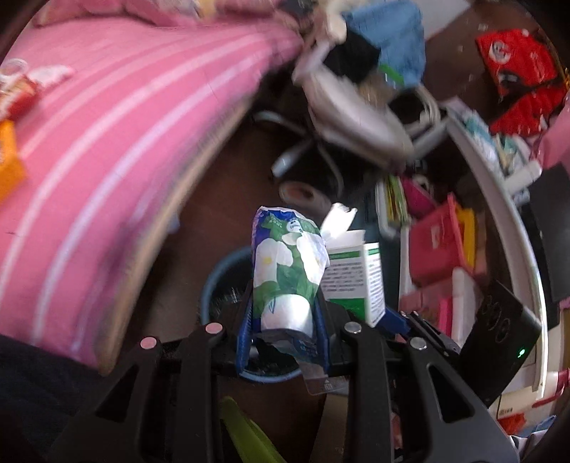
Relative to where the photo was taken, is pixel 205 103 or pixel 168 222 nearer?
pixel 205 103

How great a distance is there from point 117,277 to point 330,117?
2.098ft

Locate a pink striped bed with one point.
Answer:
[106,124]

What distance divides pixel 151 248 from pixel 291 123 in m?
0.869

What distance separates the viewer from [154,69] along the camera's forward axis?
0.231 m

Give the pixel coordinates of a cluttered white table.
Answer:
(498, 199)

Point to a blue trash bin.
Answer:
[221,284]

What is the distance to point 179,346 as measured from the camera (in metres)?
0.069

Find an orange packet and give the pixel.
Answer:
(9, 160)

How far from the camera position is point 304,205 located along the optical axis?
91.0 centimetres

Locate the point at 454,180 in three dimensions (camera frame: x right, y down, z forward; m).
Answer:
(0.759, -0.228, 0.740)

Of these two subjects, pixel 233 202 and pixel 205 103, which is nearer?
pixel 205 103

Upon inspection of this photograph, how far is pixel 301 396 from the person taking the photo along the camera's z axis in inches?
23.82

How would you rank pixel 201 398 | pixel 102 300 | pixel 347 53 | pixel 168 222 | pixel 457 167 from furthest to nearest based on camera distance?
pixel 457 167 → pixel 347 53 → pixel 168 222 → pixel 102 300 → pixel 201 398

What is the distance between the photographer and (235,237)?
0.740 meters

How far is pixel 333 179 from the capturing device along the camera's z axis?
108.2cm

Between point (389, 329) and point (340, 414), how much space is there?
1.996 feet

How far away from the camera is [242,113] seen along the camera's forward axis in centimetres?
67.4

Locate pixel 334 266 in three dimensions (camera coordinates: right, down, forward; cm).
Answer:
(3.8, 2.6, 16.0)

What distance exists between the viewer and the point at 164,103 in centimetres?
25.4

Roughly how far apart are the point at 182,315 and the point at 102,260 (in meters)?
0.431
